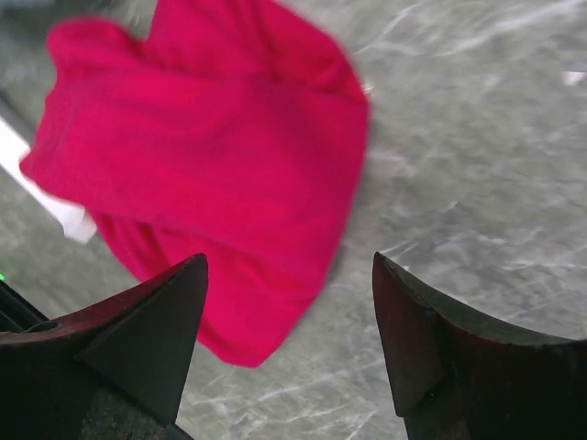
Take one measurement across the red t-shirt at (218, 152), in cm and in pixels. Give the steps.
Actual size ≈ 22.6 cm
Edge pixels: (58, 25), (337, 247)
Size in the image = sqrt((337 - 58)^2 + (247 - 25)^2) = 357 px
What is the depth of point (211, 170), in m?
0.199
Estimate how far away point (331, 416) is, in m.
0.304
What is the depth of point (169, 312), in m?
0.108
